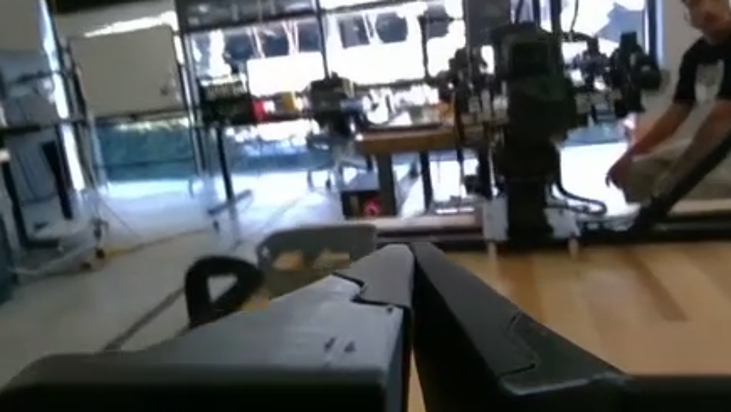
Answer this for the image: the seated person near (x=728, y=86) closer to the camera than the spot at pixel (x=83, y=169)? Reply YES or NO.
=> YES
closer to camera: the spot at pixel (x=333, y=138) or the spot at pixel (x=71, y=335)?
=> The spot at pixel (x=71, y=335)
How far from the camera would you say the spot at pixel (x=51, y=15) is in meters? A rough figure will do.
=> 4.8 m
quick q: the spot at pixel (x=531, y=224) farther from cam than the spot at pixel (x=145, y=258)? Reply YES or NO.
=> NO
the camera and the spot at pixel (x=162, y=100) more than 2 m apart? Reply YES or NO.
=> YES
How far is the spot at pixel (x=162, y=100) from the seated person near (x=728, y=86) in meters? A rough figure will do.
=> 4.0 m
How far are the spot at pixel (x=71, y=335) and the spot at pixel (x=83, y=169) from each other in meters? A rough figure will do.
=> 2.4 m
